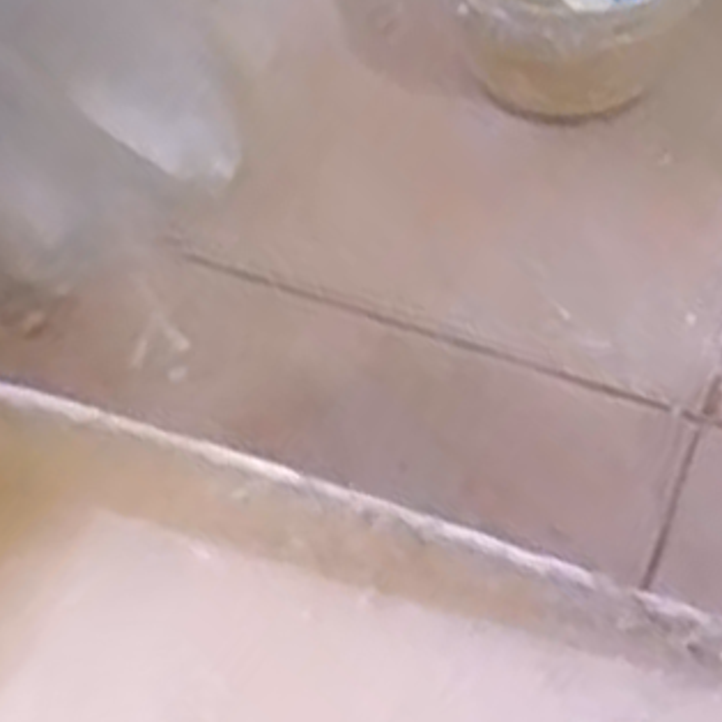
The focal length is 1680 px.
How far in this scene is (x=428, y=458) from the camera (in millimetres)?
653

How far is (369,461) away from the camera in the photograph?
2.162 ft

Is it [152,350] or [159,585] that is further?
[152,350]

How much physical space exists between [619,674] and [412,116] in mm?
275

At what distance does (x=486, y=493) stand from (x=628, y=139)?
0.171 metres

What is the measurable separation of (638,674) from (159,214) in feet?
0.923

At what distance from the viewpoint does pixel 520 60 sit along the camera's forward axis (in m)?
0.670

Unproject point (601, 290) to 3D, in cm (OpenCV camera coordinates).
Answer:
(9.7, -2.8, 67.6)

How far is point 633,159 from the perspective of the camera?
2.311 feet

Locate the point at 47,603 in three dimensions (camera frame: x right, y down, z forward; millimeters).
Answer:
(-105, 80, 592)

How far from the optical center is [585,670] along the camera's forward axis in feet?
1.848

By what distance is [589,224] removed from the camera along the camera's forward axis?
0.689m

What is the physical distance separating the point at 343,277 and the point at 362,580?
0.153 metres

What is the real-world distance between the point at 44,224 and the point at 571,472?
0.227 m

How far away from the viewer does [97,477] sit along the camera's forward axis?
59.0 cm

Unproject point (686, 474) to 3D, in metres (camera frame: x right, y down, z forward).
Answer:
(0.124, 0.043, 0.640)

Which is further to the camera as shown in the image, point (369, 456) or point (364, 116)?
point (364, 116)

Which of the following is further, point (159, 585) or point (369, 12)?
point (369, 12)

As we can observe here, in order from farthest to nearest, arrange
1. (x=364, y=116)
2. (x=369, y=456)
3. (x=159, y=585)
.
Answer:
(x=364, y=116) > (x=369, y=456) > (x=159, y=585)

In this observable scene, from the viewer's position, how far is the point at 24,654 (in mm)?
587

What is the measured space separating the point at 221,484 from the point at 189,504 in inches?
0.66

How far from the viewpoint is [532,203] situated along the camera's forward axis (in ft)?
2.279

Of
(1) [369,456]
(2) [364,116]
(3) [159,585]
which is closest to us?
(3) [159,585]
